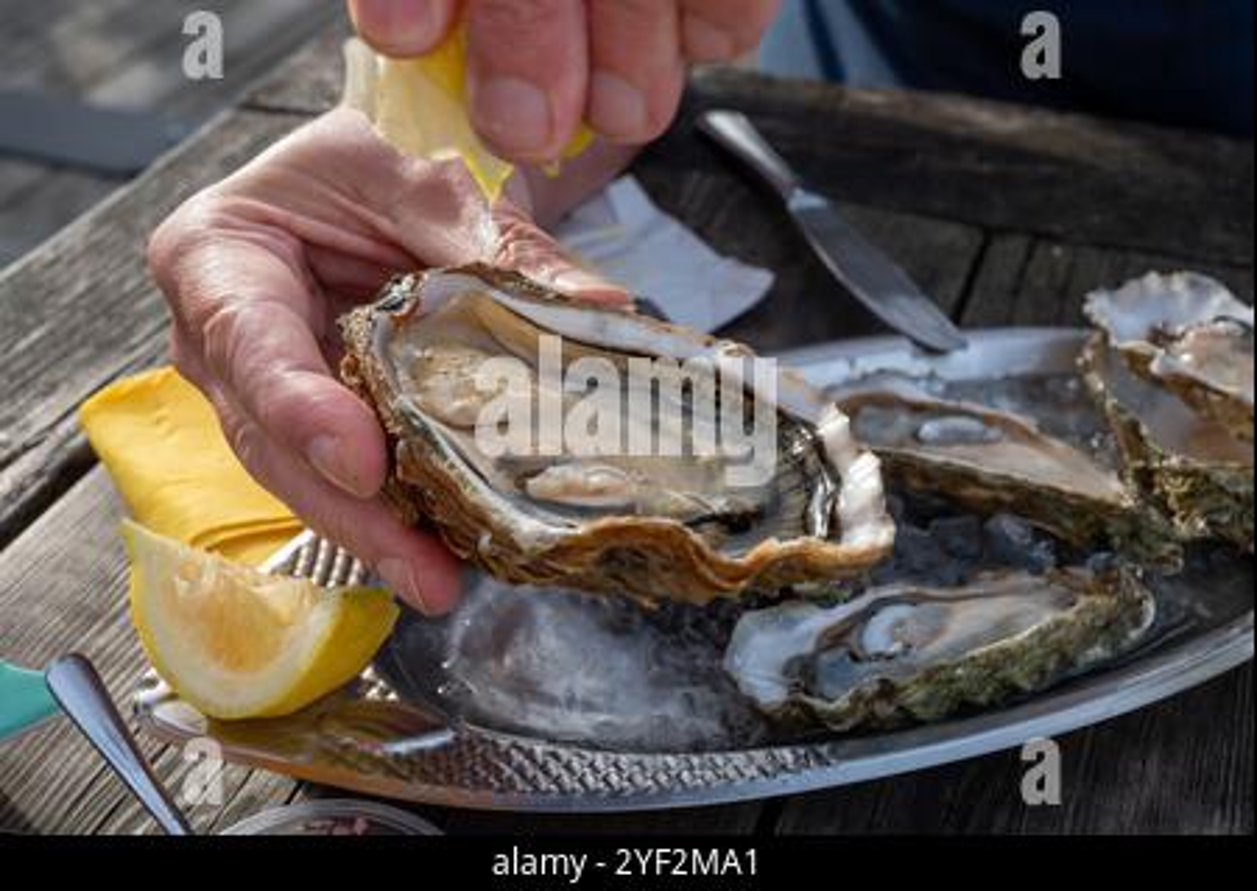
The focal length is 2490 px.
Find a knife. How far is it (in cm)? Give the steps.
Location: (839, 238)
Edges: (710, 113), (951, 350)
Apparent size = √((951 - 710)² + (350 - 113)²) = 338 px
Real size ≈ 10.8 cm
Depth = focal length × real size / apparent size = 2490 × 10.8 / 338 = 79.6 cm
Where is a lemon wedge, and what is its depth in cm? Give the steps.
Location: (247, 629)
Edges: (132, 599), (370, 660)
Apparent size = √((370 - 132)² + (660 - 599)²) = 246 px
Real size ≈ 5.8 cm
Depth = focal length × real size / apparent size = 2490 × 5.8 / 246 = 58.7 cm
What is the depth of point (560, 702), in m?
0.601
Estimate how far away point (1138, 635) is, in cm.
61.0
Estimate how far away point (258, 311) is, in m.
0.620
